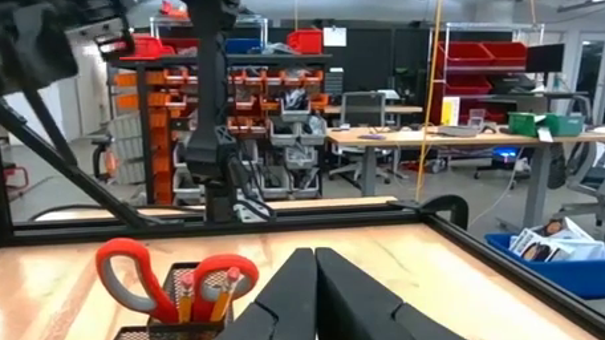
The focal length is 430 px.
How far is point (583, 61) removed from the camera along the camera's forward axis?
4.95m

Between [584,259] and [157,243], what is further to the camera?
[584,259]

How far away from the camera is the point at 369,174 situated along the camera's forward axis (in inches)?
110.59

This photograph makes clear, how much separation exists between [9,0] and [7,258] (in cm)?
41.3

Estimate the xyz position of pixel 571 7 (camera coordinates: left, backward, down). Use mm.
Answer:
(-2926, -5013, -1770)

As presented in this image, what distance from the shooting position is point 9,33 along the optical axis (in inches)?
12.44

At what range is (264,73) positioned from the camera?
7.513 ft

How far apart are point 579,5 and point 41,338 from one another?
19.606 feet

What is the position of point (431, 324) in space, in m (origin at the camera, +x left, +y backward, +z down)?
(-0.019, -0.065, 0.023)

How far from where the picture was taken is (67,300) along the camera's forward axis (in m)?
0.48

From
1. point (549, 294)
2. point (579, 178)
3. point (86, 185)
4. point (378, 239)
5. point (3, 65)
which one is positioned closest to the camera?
point (3, 65)

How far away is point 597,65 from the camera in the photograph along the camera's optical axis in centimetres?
493.0

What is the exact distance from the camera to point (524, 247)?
7.705ft

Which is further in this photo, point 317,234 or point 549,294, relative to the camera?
point 317,234

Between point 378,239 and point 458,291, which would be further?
point 378,239

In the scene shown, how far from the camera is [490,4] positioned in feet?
16.70

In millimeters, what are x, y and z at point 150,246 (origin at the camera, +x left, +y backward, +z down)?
(238, -652, 120)

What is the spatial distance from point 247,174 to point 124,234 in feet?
0.74

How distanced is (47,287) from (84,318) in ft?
0.34

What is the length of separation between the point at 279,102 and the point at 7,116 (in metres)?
1.74

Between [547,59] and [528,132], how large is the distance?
1.26 m

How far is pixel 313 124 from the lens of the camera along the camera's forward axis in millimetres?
2316

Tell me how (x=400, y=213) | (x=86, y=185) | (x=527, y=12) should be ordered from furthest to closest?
1. (x=527, y=12)
2. (x=400, y=213)
3. (x=86, y=185)
